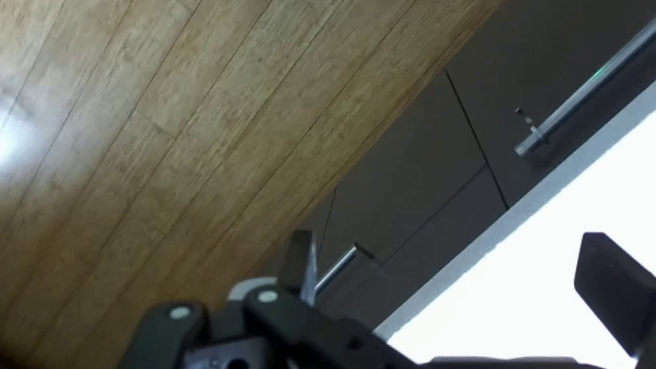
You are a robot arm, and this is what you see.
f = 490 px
Could you estimate how much farther the short handle seen at (337, 270) is from the camera than the long handle seen at (618, 61)? Roughly is fine. Close to 299 mm.
Determine the additional camera distance of the spot at pixel (0, 22) over the spot at pixel (623, 91). Roughly is fine. Something like 936 mm.
Tell me how far into the scene the spot at pixel (219, 340) sits, measured from the camera. Roughly is fine. That's 110 mm.
Check: the spot at pixel (633, 318) nearer than 200 mm to camera? yep
Find the depth of the spot at pixel (323, 123). Roughly is fine. Somewhere near 1334 mm.
